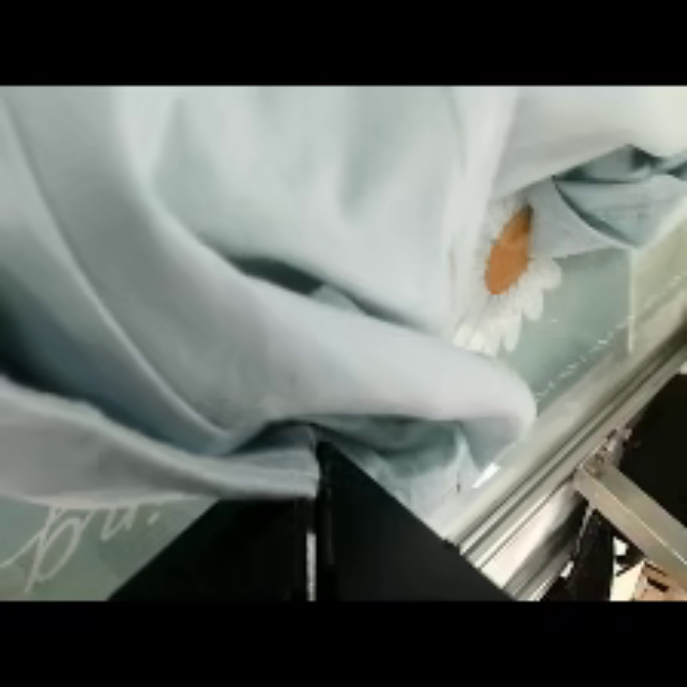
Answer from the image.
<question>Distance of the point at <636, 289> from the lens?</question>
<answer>45.2 cm</answer>
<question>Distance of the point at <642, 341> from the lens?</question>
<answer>51.6 cm</answer>
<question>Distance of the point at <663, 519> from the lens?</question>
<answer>44.9 cm</answer>
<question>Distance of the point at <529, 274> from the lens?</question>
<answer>33.1 cm</answer>
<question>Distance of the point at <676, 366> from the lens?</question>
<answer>55.4 cm</answer>
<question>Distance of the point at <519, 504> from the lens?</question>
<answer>44.2 cm</answer>
